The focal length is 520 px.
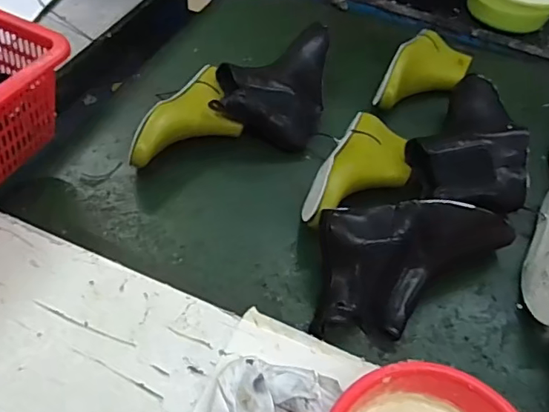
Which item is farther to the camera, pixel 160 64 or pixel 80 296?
pixel 160 64

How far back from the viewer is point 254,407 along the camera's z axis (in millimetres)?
483

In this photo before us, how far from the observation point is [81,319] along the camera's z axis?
1.779ft

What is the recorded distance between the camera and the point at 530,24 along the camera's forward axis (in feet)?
3.308

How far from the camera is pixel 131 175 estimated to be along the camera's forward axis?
0.730 meters

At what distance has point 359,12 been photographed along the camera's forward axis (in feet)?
3.520

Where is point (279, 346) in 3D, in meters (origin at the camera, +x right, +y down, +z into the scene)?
(0.005, 0.147, 0.542)

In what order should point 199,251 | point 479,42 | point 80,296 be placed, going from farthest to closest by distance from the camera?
1. point 479,42
2. point 199,251
3. point 80,296

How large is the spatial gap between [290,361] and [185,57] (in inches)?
23.89

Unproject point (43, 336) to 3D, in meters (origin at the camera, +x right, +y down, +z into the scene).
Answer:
(-0.237, 0.134, 0.530)

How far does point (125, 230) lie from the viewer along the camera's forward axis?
66.8cm

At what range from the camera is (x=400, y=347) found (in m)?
0.591

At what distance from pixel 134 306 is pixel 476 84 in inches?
24.57

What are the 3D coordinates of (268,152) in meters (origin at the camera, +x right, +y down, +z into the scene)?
(-0.009, -0.084, 0.805)

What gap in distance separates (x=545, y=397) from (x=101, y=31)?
2.754 ft

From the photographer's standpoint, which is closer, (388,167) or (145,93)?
(388,167)

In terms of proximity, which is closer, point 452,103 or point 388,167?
point 388,167

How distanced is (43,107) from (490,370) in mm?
616

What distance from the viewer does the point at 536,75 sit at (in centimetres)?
95.1

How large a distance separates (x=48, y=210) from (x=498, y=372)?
58.9cm

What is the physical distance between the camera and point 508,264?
27.08 inches

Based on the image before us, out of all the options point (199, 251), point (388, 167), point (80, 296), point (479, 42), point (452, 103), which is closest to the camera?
point (80, 296)

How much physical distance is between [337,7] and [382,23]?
0.338ft
